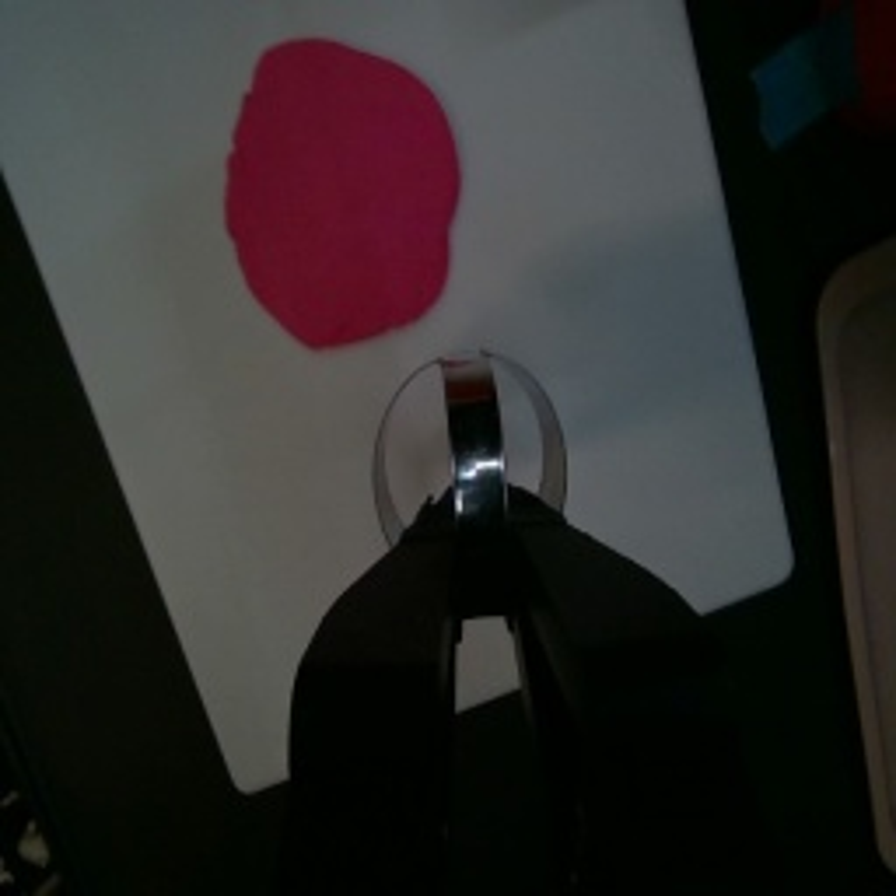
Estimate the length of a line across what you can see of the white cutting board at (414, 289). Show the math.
Real size ≈ 24.3 cm
Edges: (96, 408), (716, 178)
Size in the image = sqrt((716 - 96)^2 + (408 - 178)^2) = 661 px
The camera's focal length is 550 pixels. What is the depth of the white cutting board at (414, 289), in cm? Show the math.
Depth = focal length * real size / size in the image = 550 * 24.3 / 661 = 20.2 cm
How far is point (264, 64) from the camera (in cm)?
19.2
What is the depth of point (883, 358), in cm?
21.3
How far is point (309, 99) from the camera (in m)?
0.19
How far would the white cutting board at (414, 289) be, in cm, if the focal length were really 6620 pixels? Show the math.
Depth = focal length * real size / size in the image = 6620 * 24.3 / 661 = 243.4 cm
